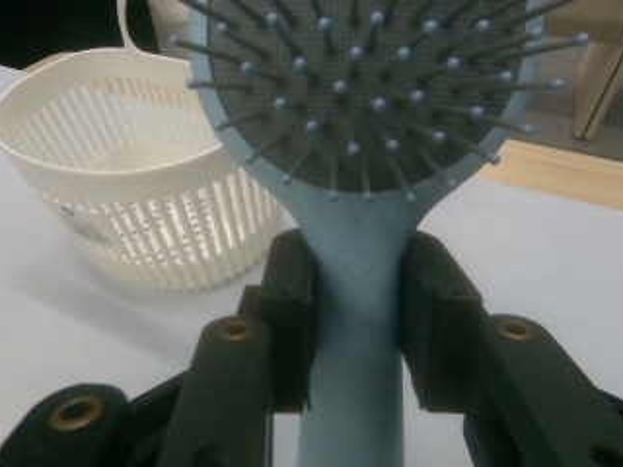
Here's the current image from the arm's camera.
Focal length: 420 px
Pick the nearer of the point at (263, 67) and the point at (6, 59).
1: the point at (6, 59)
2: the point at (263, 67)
2: the point at (263, 67)
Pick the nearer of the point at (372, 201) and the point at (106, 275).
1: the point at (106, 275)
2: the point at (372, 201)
2: the point at (372, 201)
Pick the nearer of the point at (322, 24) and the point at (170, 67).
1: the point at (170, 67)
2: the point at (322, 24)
2: the point at (322, 24)
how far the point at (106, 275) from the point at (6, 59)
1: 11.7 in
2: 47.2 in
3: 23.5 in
2: 47.2 in
